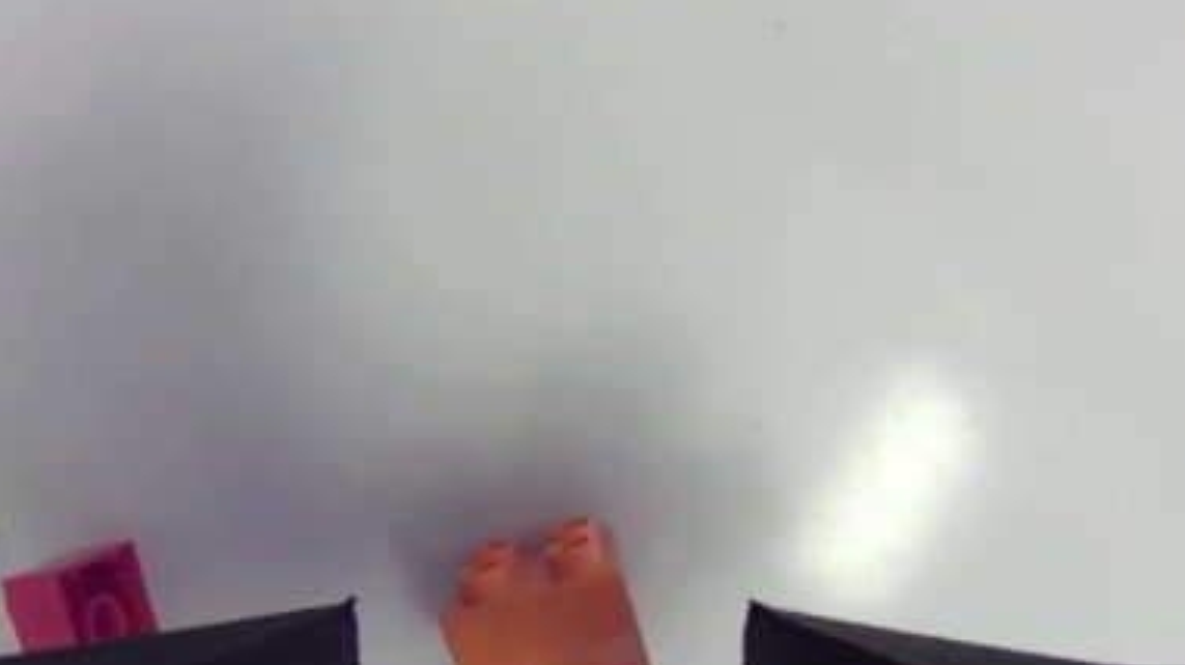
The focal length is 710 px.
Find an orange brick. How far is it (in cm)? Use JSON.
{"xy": [542, 632], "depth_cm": 11.4}
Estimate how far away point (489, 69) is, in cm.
13.4
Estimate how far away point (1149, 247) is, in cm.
13.2
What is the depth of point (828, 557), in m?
0.14
